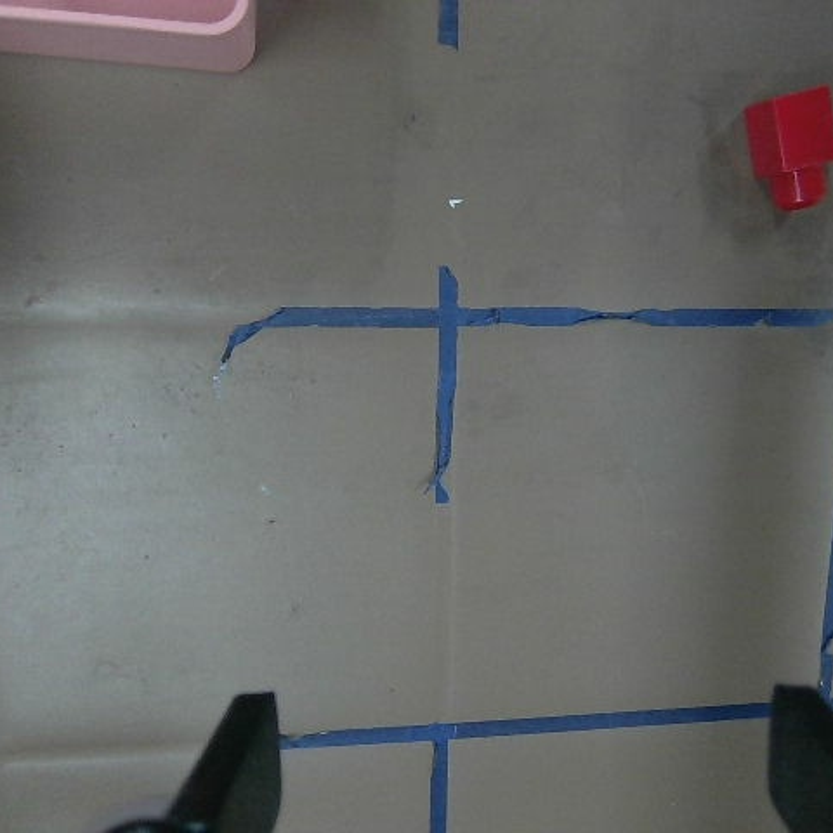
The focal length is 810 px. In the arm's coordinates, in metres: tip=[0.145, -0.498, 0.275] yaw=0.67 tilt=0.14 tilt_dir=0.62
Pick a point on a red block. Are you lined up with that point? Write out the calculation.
Red block: at (793, 137)
Spot straight below the gripper: (412, 463)
Error right in the picture ≈ 0.190 m
Error up in the picture ≈ 0.163 m
Picture right, in the arm's axes = (cos(yaw), sin(yaw)) = (cos(0.67), sin(0.67)) = (0.784, 0.621)
Picture up, in the arm's axes = (-sin(yaw), cos(yaw)) = (-0.621, 0.784)
Move = error right × picture right + error up × picture up = 0.190 × (0.784, 0.621) + 0.163 × (-0.621, 0.784) = (0.048, 0.246) m
Goal = tip + move = (0.145, -0.498) + (0.048, 0.246) = (0.193, -0.252) m
Length of the move = √(0.048² + 0.246²) = 0.251 m
Lined up (within 0.02 m)? 0.251 ≥ 0.02, so no
